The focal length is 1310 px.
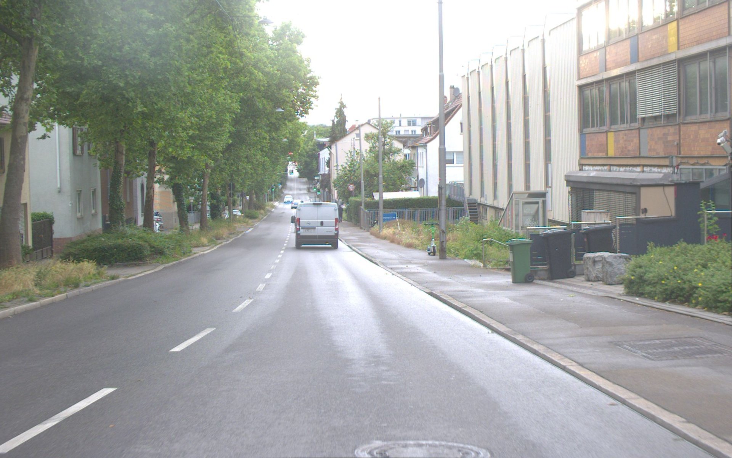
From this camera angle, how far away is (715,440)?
8.28m

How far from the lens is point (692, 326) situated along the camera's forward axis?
15.6m

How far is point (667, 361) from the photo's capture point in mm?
12415

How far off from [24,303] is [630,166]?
33.6m

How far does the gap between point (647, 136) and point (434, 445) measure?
4001 cm

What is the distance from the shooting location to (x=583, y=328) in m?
15.8

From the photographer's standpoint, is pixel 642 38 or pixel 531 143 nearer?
pixel 642 38

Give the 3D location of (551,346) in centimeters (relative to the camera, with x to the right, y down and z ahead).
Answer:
(202, 130, 1403)

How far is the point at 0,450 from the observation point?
845 cm

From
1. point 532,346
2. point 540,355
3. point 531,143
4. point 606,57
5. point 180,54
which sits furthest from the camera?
point 531,143

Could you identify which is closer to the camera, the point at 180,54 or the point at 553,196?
the point at 180,54

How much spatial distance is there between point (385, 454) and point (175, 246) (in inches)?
1426

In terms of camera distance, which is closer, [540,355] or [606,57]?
[540,355]

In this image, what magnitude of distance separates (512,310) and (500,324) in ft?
6.90

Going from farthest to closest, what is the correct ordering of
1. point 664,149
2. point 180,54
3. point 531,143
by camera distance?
point 531,143, point 664,149, point 180,54

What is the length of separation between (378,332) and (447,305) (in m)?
5.39

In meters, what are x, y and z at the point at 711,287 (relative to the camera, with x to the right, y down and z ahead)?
(4.63, 0.84, 17.38)

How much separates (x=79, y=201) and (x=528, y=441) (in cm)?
5700

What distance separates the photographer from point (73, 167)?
63.3 m

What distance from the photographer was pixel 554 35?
212 feet

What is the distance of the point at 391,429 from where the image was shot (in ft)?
29.6

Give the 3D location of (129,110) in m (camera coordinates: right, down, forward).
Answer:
(-6.66, -3.23, 37.15)

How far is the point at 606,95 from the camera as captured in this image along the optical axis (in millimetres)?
52875
